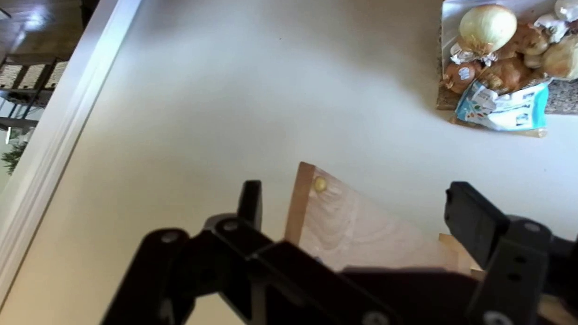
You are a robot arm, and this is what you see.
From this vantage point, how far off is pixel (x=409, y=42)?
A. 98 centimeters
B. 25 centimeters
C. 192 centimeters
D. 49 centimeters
A.
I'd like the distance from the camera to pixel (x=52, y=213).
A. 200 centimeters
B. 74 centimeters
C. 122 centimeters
C.
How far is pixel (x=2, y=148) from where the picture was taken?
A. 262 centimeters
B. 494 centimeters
A.
